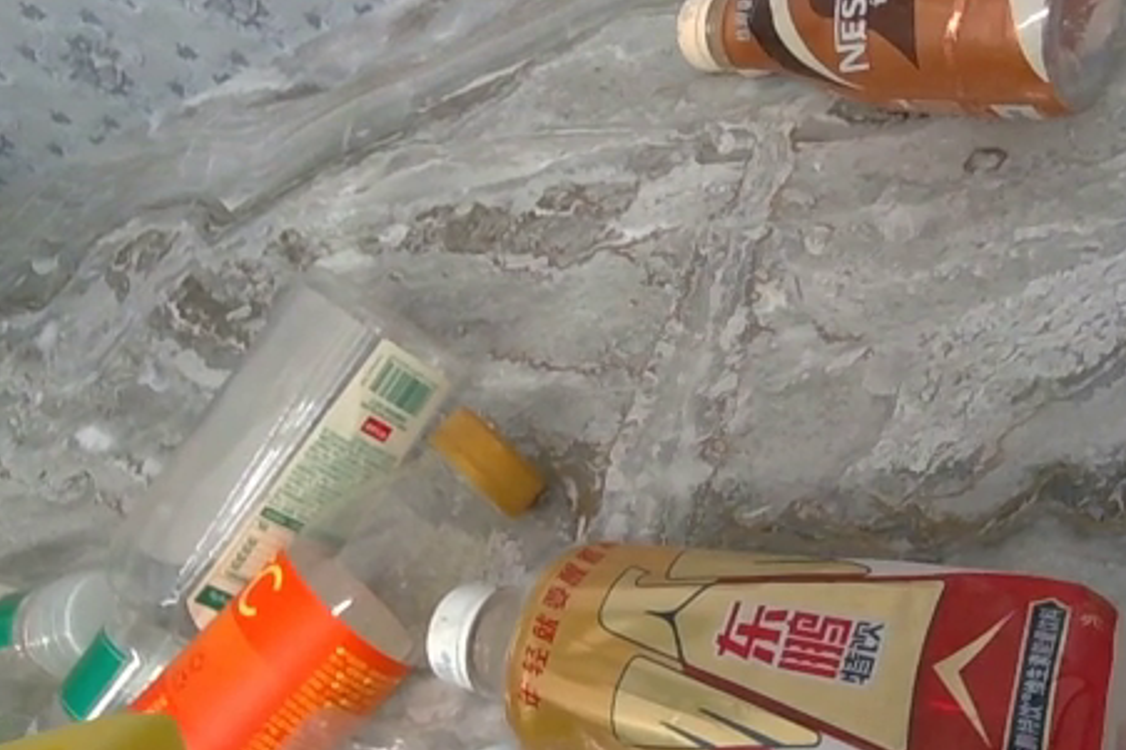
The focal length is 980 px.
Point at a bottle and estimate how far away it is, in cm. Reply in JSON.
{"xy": [967, 21], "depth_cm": 28.9}
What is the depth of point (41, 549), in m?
0.458
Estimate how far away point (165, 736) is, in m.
0.091
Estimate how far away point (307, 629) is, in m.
0.289
